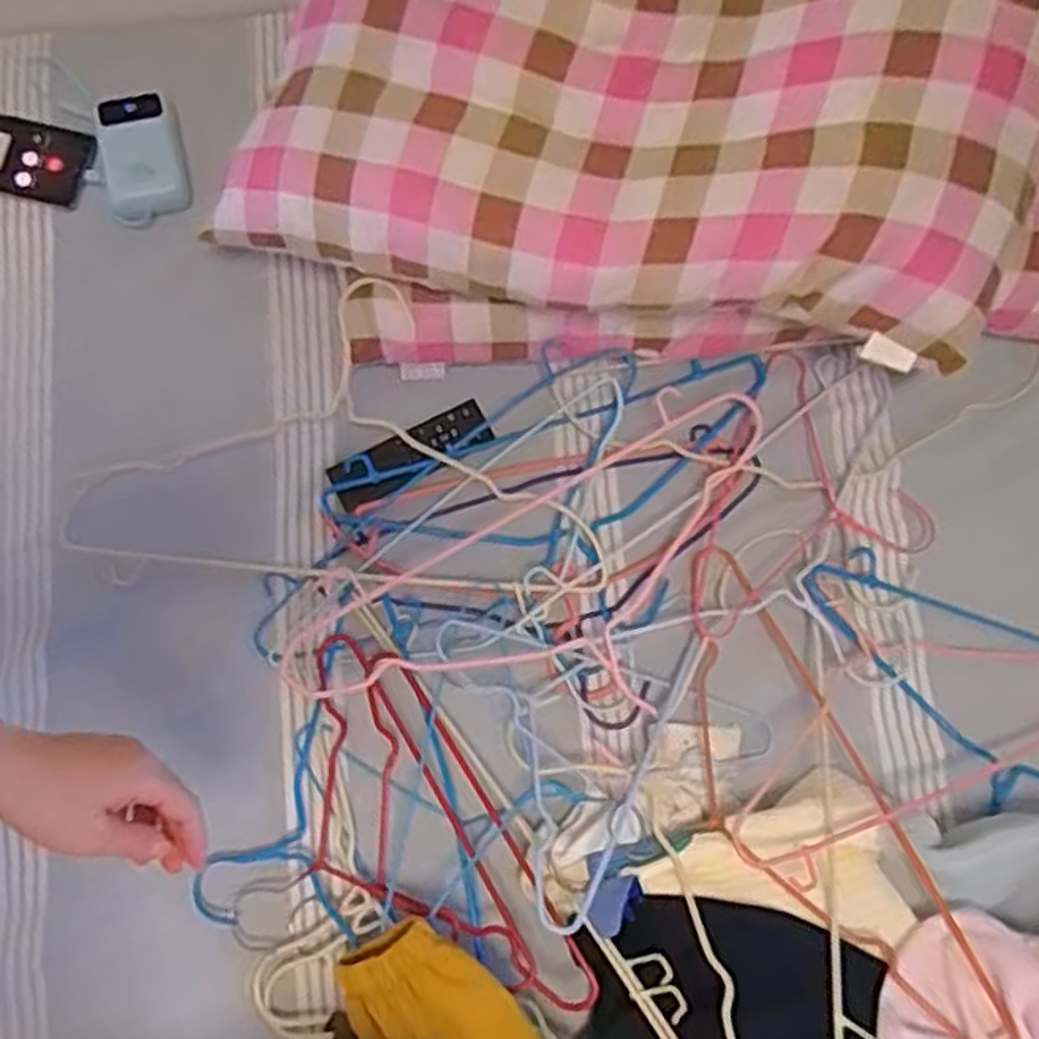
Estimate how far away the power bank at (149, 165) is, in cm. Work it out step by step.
Edge pixels: (126, 95), (154, 220)
Physical span ≈ 11.4 cm
Apparent span = √((154 − 126)² + (220 − 95)²) = 128 px
Focal length ≈ 910 px
Depth = focal length × physical span ÷ apparent span = 910 × 11.4 ÷ 128 = 81.0 cm
